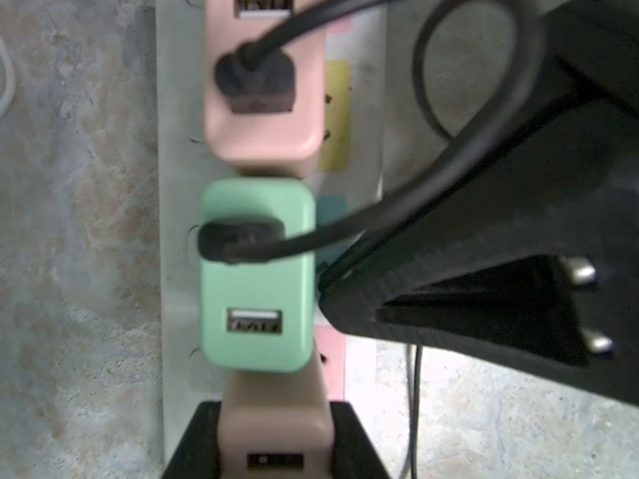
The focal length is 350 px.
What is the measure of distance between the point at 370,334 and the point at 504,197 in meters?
0.058

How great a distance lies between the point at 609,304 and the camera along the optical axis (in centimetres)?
7.8

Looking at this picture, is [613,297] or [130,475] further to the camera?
[130,475]

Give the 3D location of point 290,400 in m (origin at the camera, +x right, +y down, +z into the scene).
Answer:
(-0.007, 0.033, 0.078)

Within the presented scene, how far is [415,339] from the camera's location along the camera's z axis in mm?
110

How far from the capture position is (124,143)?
0.455ft

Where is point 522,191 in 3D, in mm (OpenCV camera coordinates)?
(38, -9, 72)

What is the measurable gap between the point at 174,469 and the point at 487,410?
0.142 m

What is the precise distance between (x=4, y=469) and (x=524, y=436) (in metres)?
0.240

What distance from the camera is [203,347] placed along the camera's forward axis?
0.080 m

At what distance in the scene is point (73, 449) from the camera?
0.155 m

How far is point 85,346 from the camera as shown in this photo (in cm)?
14.9

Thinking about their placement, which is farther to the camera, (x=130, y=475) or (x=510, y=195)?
(x=130, y=475)

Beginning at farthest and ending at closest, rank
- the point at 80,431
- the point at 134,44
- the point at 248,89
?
the point at 80,431, the point at 134,44, the point at 248,89

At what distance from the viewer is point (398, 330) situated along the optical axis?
0.110 meters

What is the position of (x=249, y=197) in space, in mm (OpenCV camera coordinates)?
(-16, -9, 76)

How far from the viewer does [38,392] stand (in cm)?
15.0

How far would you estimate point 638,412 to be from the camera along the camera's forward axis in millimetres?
169

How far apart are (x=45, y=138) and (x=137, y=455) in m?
0.142

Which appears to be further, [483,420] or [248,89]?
[483,420]

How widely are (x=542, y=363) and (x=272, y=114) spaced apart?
0.088 meters

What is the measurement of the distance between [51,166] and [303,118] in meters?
0.130

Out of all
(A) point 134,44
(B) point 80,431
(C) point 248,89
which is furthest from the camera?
(B) point 80,431
